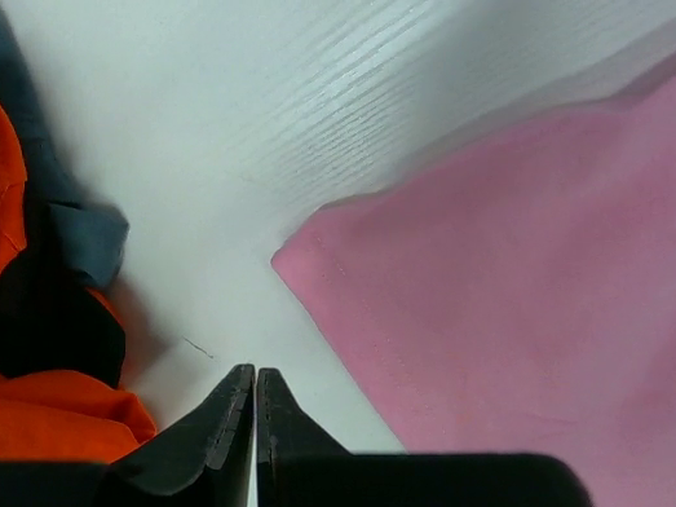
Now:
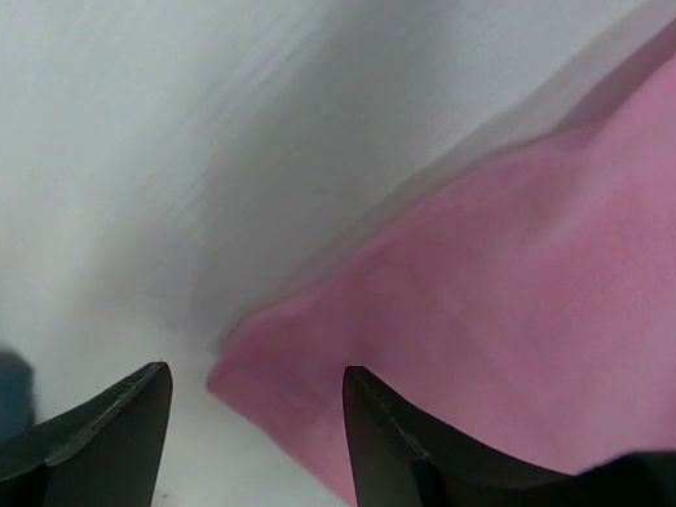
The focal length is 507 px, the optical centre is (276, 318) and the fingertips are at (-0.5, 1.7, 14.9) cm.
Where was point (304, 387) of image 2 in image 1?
[352, 281]
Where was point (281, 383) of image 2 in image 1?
[333, 274]
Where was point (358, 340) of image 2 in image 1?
[405, 249]
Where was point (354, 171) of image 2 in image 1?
[435, 99]
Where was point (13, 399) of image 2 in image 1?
[109, 245]
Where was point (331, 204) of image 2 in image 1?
[409, 125]
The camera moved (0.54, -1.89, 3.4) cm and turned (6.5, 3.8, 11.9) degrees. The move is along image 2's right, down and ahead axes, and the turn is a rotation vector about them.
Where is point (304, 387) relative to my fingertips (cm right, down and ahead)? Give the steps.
Match in image 1: (352, 281)
Lens distortion: small
Without the rotation = (352, 281) rotated by (-6.5, -3.8, -11.9) degrees = (315, 327)
Parallax in y = 327 - 387 = -60 px
Pixels from centre = 327 - 318 = 9 px
Depth = (focal length × move down - pixels from centre × move ahead) / parallax = (507 × (-1.89) - 9 × 3.4) / (-60) = (-958.23 - 30.6) / (-60) = -988.83 / (-60) = 16.5 cm
Right of the camera = (x - centre x) × depth / focal length = (304 - 276) × 16.5 / 507 = 0.9 cm
Down from the camera = (y - centre y) × depth / focal length = (387 - 318) × 16.5 / 507 = 2.2 cm
Offset = (right, down, depth) - fingertips = (0.9, 2.2, 16.5) - (-0.5, 1.7, 14.9) = (1.4, 0.5, 1.6) cm
Between the fingers? maybe
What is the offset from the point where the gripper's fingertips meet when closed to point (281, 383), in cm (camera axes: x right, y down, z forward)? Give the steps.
Match in image 1: (333, 274)
Lens distortion: small
Without the rotation = (333, 274) rotated by (-6.5, -3.8, -11.9) degrees = (295, 324)
Parallax in y = 324 - 383 = -59 px
Pixels from centre = 324 - 318 = 6 px
Depth = (focal length × move down - pixels from centre × move ahead) / parallax = (507 × (-1.89) - 6 × 3.4) / (-59) = (-958.23 - 20.4) / (-59) = -978.63 / (-59) = 16.6 cm
Right of the camera = (x - centre x) × depth / focal length = (281 - 276) × 16.6 / 507 = 0.2 cm
Down from the camera = (y - centre y) × depth / focal length = (383 - 318) × 16.6 / 507 = 2.1 cm
Offset = (right, down, depth) - fingertips = (0.2, 2.1, 16.6) - (-0.5, 1.7, 14.9) = (0.7, 0.4, 1.7) cm
Between the fingers? maybe
